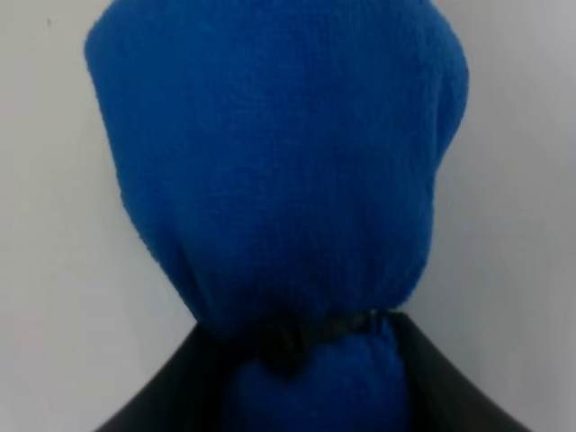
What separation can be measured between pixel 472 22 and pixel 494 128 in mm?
32

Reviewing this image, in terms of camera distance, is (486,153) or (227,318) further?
(486,153)

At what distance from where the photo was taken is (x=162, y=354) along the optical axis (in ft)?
0.548

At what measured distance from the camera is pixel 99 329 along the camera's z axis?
0.170 m

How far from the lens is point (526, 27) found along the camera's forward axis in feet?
0.523

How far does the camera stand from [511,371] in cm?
15.4

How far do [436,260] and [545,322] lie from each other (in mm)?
34

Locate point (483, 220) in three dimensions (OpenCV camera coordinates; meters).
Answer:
(0.056, 0.001, 0.158)

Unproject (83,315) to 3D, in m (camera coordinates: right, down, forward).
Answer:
(-0.064, 0.030, 0.171)

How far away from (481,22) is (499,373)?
0.101m

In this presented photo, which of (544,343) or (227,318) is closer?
(227,318)

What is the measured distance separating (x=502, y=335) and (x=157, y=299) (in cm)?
10.1

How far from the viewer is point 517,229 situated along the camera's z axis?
15.7cm

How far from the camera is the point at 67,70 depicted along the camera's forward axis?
179 millimetres

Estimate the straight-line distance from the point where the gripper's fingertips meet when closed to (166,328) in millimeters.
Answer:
62

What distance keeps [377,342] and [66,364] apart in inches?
4.58

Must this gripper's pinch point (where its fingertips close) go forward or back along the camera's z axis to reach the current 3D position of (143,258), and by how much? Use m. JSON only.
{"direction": "forward", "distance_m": 0.050}

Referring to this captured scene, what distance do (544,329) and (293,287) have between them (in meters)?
0.096

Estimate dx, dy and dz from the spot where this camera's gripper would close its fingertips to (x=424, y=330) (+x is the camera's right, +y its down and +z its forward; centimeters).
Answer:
(3.6, 0.3, 3.8)

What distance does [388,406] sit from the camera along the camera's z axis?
0.087m

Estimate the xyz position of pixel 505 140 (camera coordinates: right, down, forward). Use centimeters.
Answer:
(6.2, -2.2, 15.8)

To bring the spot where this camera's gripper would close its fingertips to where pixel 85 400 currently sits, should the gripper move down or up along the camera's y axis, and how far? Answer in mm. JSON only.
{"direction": "down", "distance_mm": 26}

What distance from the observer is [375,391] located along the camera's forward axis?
8.7 cm

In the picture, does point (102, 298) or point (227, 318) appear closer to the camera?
point (227, 318)

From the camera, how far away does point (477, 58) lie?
0.161 m
